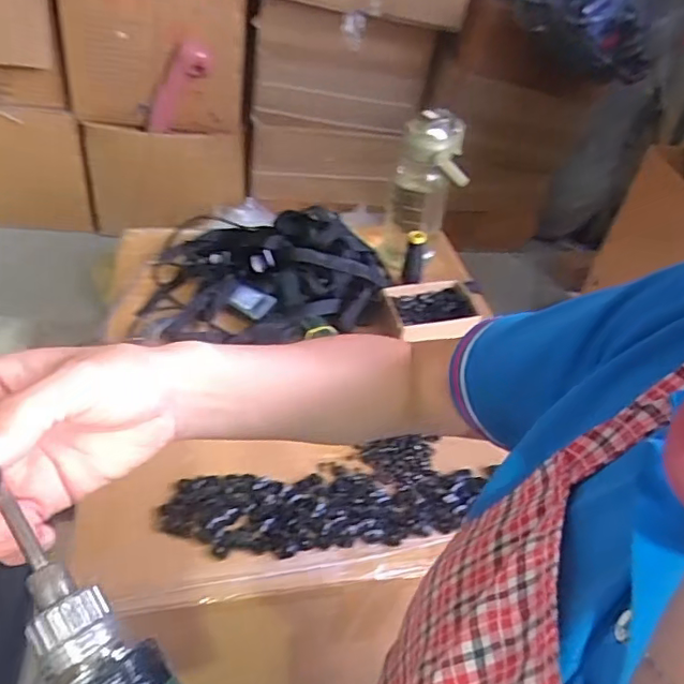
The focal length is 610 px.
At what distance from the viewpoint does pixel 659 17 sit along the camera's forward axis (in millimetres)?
2358

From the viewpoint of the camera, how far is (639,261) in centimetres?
161.3

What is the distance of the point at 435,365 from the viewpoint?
1.412ft

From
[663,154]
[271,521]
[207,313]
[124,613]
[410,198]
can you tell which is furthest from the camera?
[663,154]

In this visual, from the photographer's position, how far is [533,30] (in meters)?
2.036

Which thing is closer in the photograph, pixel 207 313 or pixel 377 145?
pixel 207 313

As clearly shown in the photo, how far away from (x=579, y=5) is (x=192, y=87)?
1.349 m

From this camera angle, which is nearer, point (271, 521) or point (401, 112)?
point (271, 521)

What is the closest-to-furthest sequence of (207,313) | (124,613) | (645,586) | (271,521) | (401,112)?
(645,586) → (124,613) → (271,521) → (207,313) → (401,112)

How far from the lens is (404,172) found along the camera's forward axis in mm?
1009

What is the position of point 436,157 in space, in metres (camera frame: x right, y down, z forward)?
(0.147, -0.287, 0.940)

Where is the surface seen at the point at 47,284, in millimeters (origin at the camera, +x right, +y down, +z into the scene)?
(-1182, -230, 2435)

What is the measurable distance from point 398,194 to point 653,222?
928mm

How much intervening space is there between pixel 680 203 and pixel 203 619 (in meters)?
1.562

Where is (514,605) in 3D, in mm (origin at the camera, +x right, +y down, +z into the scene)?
(63, 97, 223)

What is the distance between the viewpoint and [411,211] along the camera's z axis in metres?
1.057

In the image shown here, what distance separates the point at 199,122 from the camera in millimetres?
2259

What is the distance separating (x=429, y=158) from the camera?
3.086ft

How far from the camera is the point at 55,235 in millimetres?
2449

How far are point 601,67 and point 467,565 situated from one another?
2.437 metres

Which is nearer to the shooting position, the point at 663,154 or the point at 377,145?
the point at 663,154

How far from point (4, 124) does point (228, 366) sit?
7.670 feet

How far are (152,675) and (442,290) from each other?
837mm
